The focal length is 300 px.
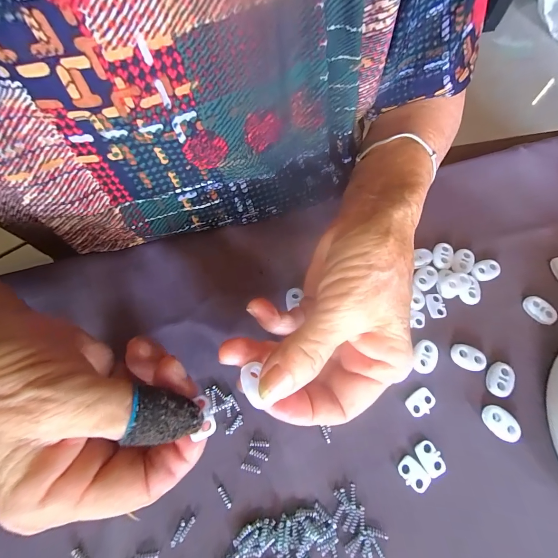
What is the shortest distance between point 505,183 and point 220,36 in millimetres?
266

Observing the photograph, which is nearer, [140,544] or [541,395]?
[140,544]

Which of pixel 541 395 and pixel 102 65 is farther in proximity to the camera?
pixel 541 395

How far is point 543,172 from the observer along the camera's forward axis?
0.898ft

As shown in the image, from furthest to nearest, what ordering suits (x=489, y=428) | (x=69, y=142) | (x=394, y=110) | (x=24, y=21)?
(x=394, y=110), (x=489, y=428), (x=69, y=142), (x=24, y=21)

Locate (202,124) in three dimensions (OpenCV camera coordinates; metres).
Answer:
(-0.041, -0.083, 0.160)

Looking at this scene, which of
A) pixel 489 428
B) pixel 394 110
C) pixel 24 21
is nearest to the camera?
pixel 24 21

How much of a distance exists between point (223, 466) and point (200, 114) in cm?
19.8

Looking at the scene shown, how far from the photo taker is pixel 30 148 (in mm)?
155

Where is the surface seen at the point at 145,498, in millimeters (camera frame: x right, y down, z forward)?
(-56, 92, 124)

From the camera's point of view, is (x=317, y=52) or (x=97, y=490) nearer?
(x=97, y=490)

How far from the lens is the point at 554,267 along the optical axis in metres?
0.233

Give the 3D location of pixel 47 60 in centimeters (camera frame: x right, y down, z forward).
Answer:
(-9.6, -9.1, 12.3)

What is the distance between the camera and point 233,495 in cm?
16.9

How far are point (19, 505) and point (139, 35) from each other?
0.186 metres

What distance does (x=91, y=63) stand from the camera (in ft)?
0.411

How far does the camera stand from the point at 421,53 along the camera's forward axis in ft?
0.663

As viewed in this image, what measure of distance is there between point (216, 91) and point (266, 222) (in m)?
0.104

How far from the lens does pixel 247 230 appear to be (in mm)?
238

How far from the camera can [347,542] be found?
0.162 meters

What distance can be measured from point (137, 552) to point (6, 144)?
22.0 cm

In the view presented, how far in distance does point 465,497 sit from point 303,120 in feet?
0.803

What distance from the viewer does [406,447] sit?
0.183 meters
